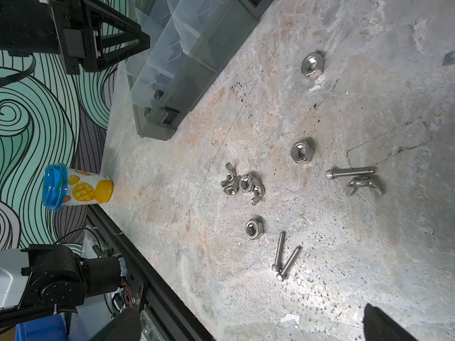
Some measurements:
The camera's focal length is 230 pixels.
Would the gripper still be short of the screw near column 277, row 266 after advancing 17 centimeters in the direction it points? No.
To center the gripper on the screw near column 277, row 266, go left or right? To bring the tool in line with the screw near column 277, row 266, nudge it right.
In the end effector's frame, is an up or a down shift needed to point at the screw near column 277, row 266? For pointing at the screw near column 277, row 266, the required vertical shift in the tool frame is down.
